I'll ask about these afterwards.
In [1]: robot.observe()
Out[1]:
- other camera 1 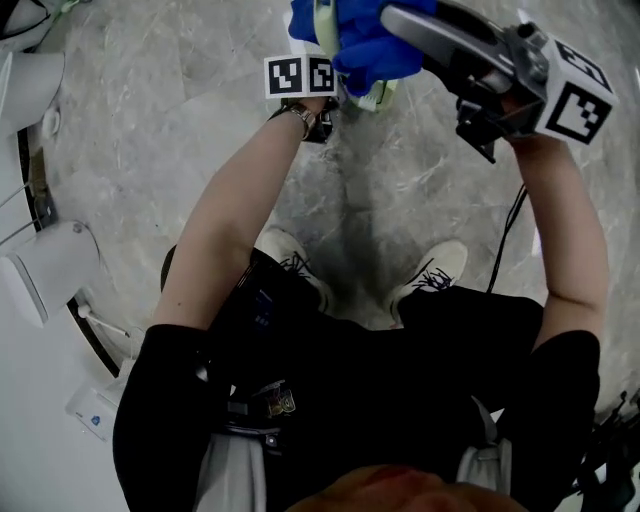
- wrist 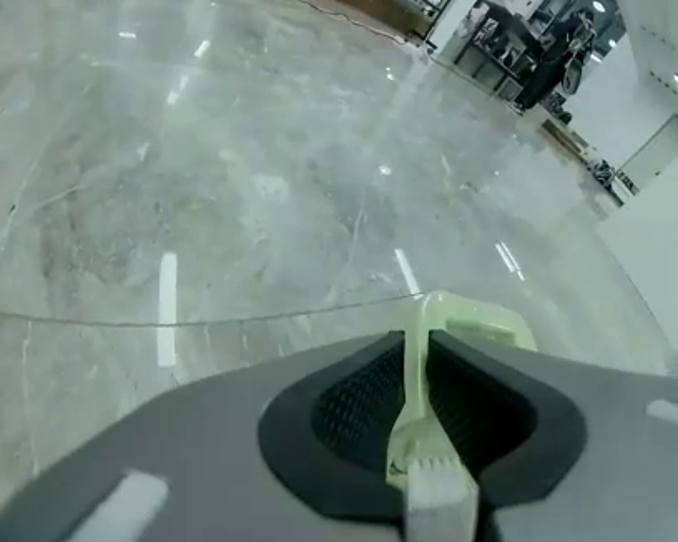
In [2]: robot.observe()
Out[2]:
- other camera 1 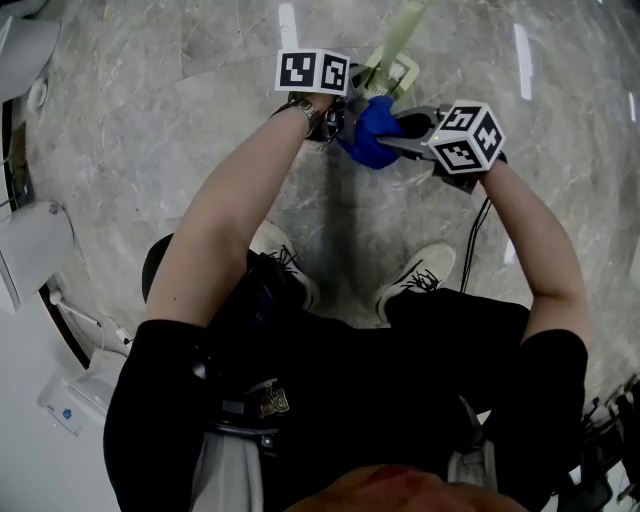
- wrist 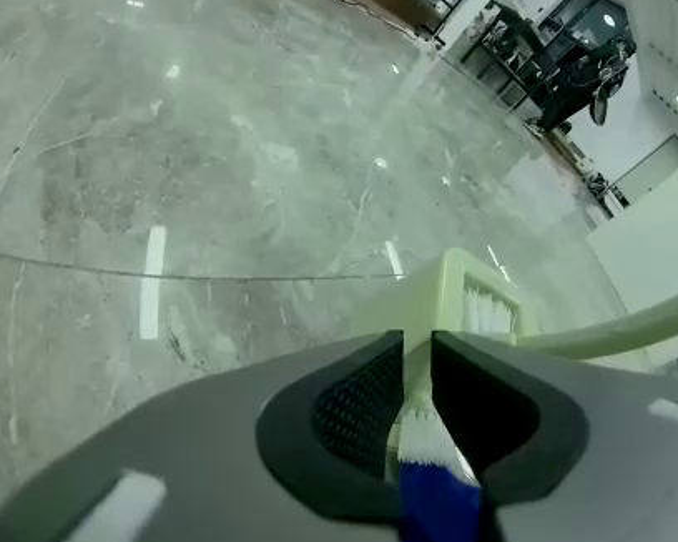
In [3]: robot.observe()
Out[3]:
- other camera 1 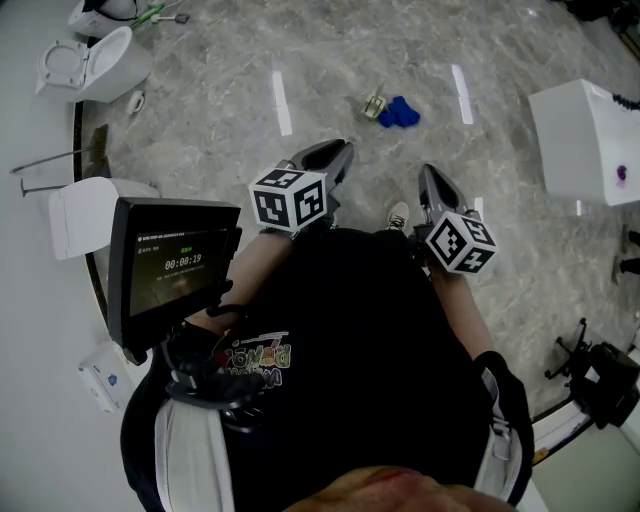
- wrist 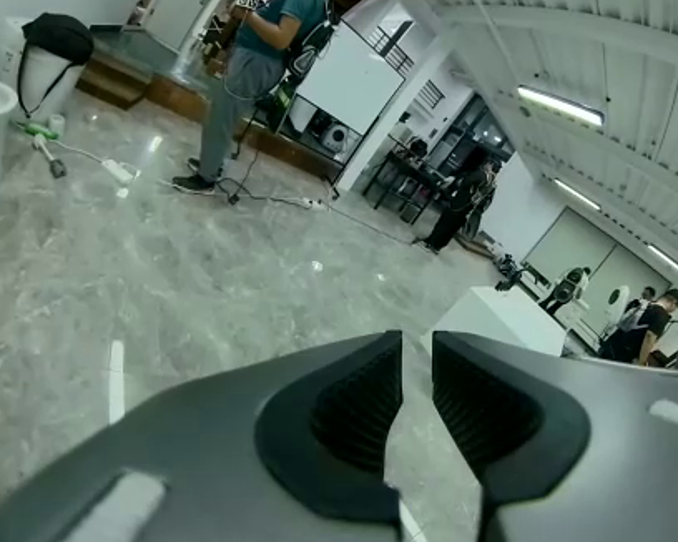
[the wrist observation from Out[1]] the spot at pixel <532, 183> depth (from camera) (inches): 25.7
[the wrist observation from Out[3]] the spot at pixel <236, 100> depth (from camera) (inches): 50.4
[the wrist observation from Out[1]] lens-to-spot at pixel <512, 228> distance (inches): 16.7
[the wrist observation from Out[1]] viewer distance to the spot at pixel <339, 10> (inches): 44.0
